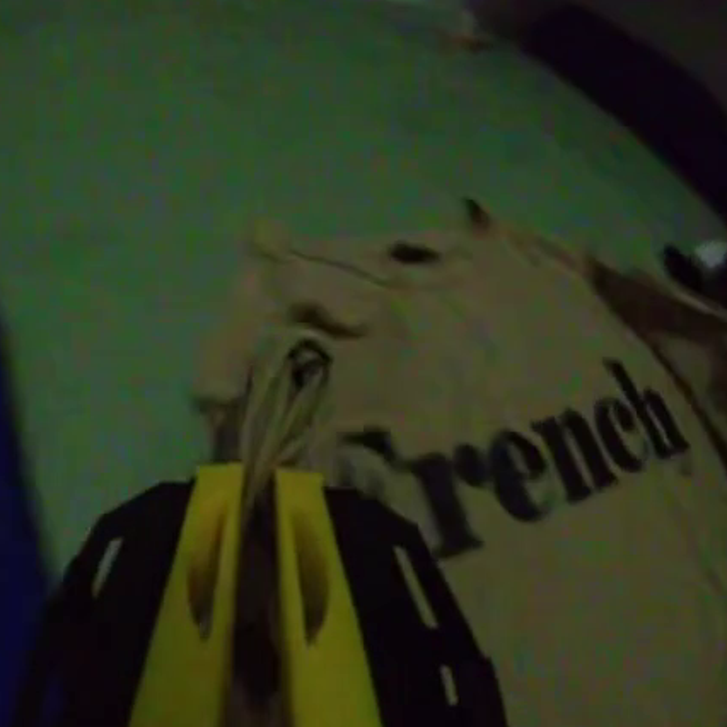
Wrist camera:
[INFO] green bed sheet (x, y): 152,162
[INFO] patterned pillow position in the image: patterned pillow not found
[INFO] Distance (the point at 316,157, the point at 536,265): 27 cm
